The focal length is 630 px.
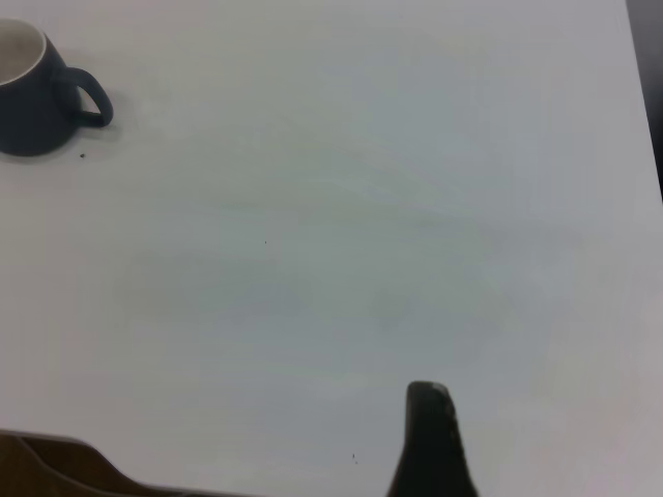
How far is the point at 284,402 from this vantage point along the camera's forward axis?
461 mm

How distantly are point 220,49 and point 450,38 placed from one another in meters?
0.232

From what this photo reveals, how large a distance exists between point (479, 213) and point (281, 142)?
18.8 centimetres

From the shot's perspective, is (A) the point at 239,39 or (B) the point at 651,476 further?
(A) the point at 239,39

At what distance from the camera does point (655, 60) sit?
710 millimetres

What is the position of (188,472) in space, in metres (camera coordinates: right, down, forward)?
(-0.095, 0.151, 0.436)

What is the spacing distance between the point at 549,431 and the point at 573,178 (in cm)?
23.1

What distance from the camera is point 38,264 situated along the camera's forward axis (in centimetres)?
50.8

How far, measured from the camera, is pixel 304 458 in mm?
442

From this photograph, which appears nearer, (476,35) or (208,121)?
(208,121)

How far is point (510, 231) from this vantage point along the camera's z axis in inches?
21.13

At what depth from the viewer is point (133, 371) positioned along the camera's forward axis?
1.537ft

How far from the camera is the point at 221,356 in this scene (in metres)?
0.476

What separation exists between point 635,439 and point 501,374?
0.101m

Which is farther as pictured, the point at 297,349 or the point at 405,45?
the point at 405,45

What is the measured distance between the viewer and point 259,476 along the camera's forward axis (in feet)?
1.430

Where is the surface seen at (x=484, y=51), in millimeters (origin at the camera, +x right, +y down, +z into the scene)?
(159, -204, 638)

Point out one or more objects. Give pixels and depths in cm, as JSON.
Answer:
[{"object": "grey cup", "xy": [31, 93], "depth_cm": 49.6}]
